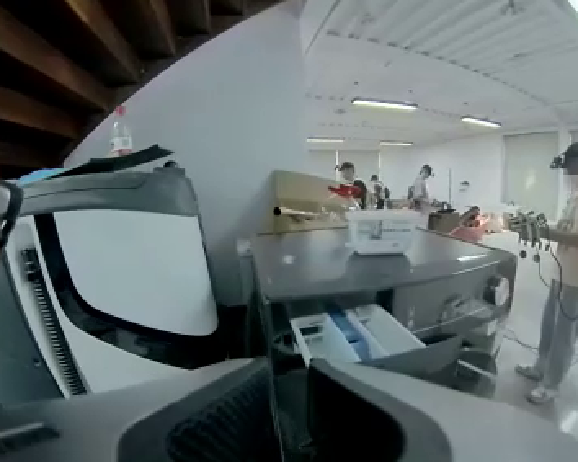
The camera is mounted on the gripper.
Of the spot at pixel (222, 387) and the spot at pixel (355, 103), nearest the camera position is the spot at pixel (222, 387).
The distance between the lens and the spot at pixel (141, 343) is 41.6 cm.
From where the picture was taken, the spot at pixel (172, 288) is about 46.7 cm away.
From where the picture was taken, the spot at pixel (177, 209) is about 49.1 cm away.
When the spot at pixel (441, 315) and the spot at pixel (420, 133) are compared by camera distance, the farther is the spot at pixel (420, 133).
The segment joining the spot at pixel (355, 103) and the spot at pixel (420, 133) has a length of 184.3 cm.
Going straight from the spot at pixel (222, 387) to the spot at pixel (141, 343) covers 47.0 cm.
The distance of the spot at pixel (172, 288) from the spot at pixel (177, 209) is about 16.2 cm.
